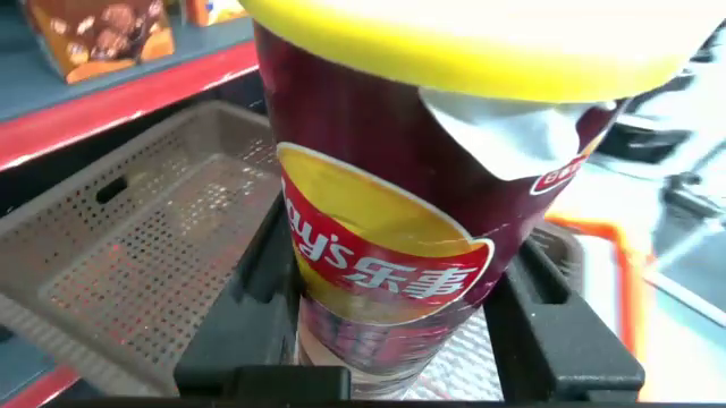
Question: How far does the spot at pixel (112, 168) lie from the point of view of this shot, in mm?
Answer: 438 mm

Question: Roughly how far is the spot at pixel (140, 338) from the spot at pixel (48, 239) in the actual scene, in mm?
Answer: 148 mm

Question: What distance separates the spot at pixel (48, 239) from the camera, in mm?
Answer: 395 mm

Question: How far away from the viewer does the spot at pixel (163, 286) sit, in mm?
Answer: 420 mm

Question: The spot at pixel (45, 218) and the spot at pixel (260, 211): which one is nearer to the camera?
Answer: The spot at pixel (45, 218)

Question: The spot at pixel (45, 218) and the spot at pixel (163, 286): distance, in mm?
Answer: 137 mm

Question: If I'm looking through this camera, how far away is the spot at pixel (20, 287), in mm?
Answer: 379 mm

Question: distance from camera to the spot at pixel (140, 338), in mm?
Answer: 379 mm

